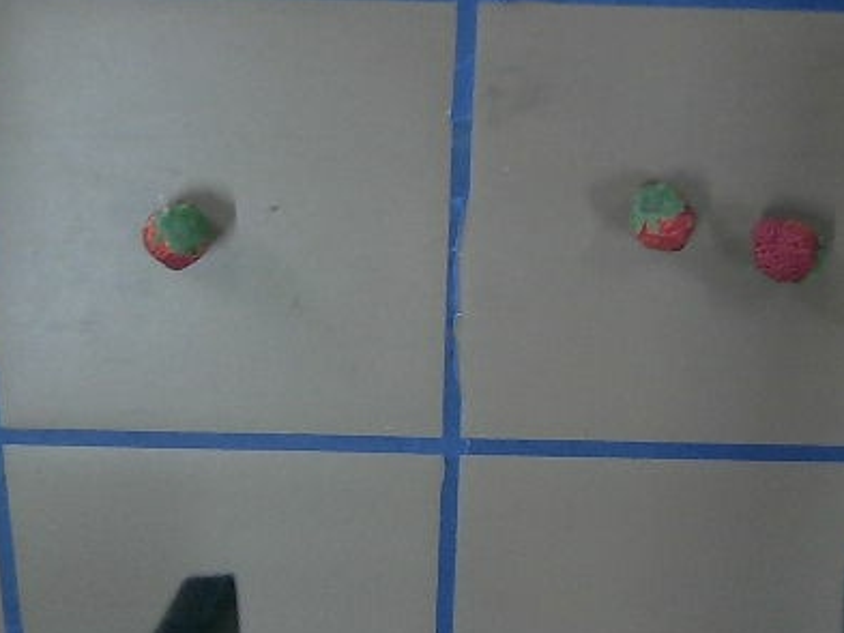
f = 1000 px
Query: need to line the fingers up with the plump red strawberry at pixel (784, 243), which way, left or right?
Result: Right
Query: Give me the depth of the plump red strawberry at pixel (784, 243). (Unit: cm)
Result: 48.1 cm
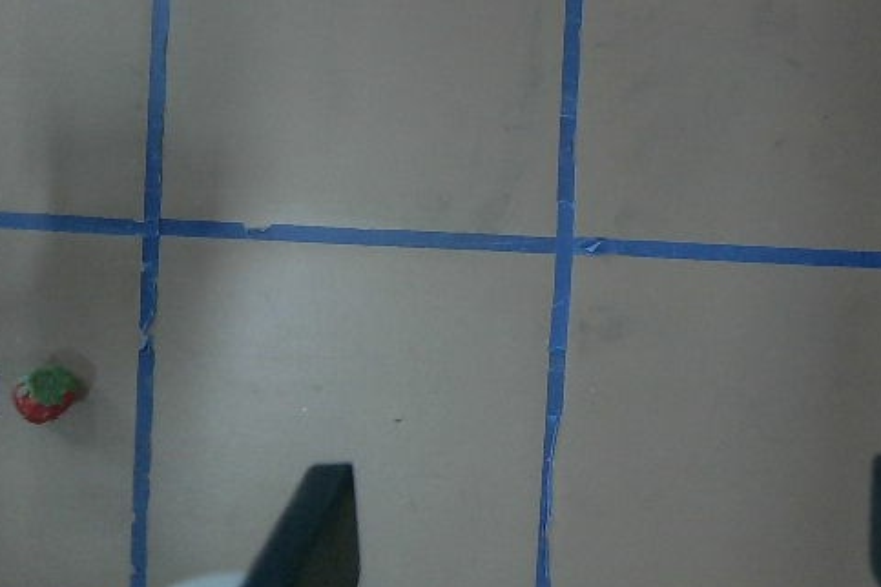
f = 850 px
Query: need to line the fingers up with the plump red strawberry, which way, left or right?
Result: Left
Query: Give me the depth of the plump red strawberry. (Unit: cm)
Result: 48.1 cm
